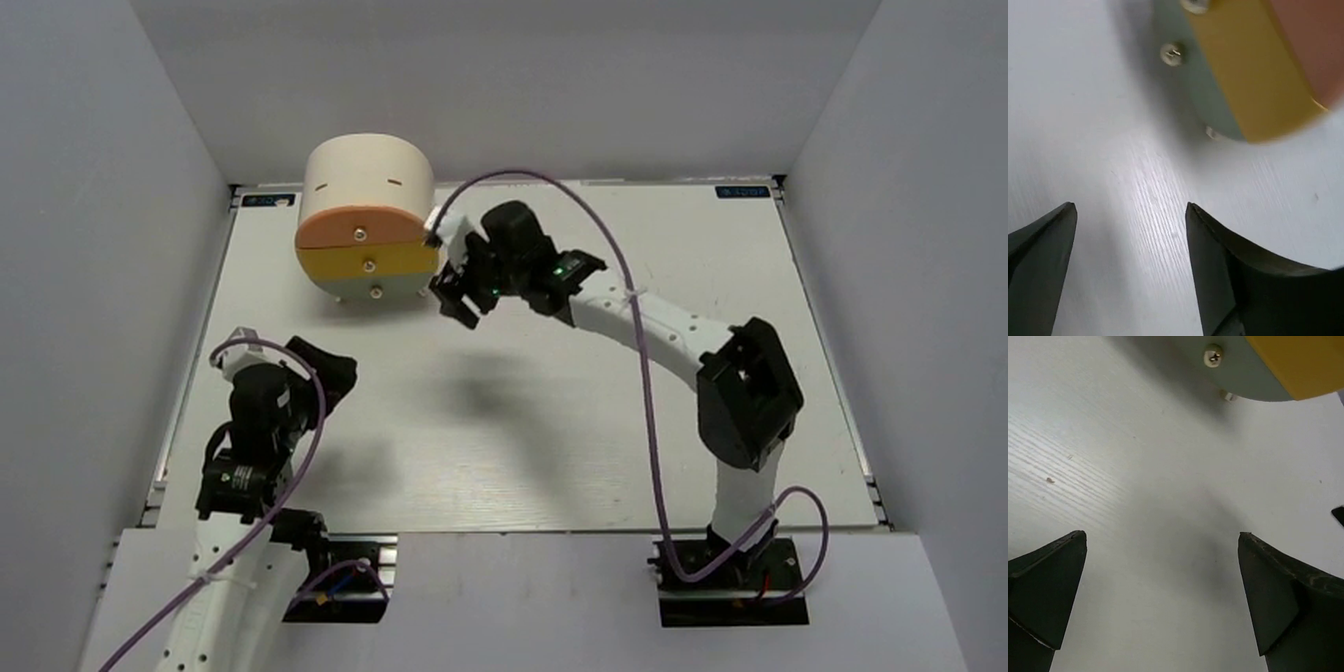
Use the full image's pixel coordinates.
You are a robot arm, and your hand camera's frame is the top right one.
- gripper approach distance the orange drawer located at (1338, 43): 4.2cm
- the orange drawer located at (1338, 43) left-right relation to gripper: Right
